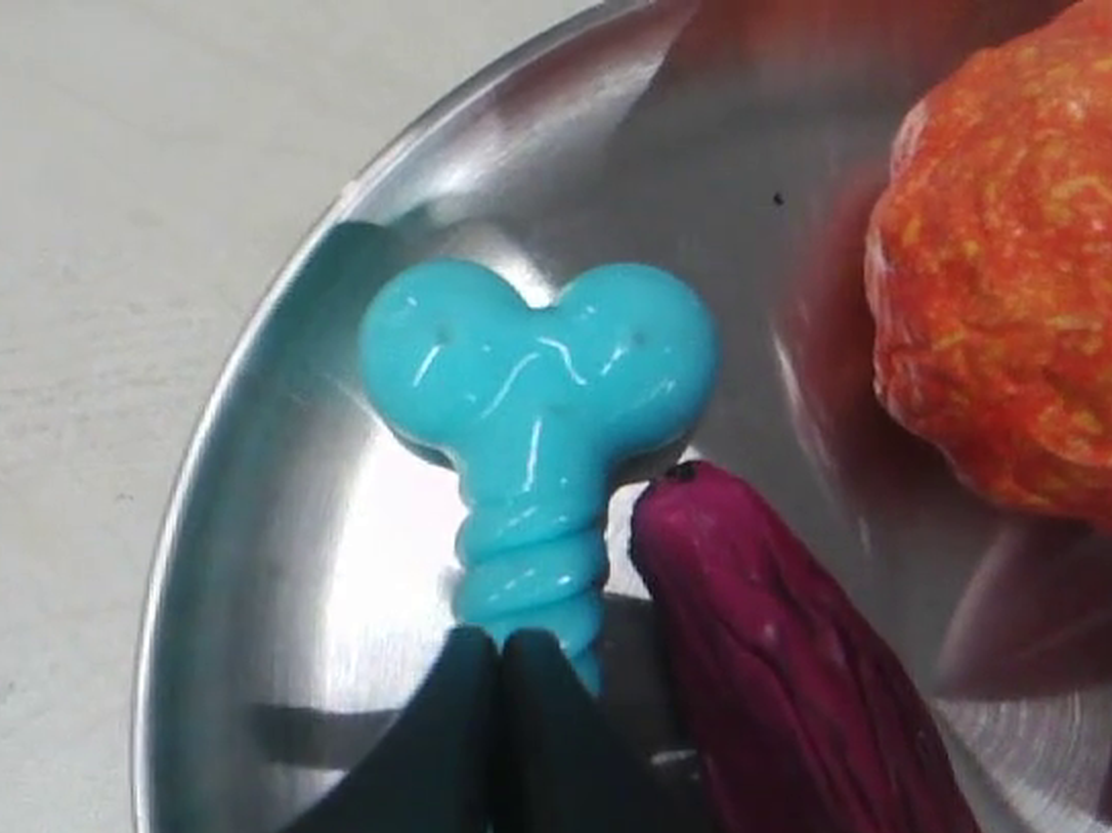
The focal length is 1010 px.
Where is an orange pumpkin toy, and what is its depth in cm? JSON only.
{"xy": [998, 256], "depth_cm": 14.3}
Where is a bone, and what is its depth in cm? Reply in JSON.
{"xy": [539, 398], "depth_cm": 15.9}
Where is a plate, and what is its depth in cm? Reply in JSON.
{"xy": [707, 142], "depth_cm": 18.5}
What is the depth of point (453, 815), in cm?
7.6
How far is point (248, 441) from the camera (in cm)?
17.2
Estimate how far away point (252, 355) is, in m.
0.171
